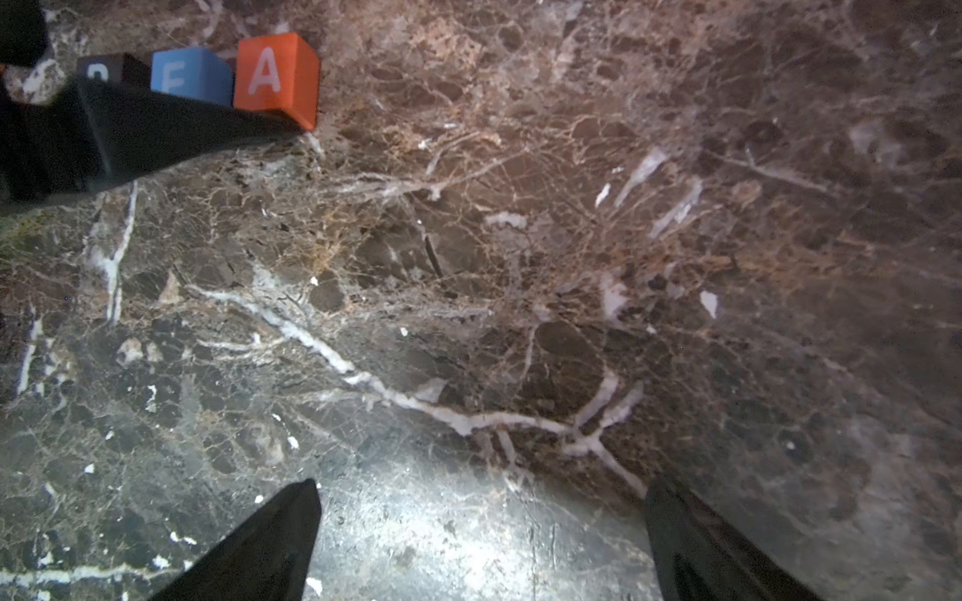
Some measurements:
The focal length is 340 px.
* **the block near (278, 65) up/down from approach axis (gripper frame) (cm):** 10.9 up
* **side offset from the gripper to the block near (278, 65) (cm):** 8.2 left
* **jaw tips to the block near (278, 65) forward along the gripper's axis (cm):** 10.1
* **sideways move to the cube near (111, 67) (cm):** 17.1 left
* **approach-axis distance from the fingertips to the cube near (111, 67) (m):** 0.123
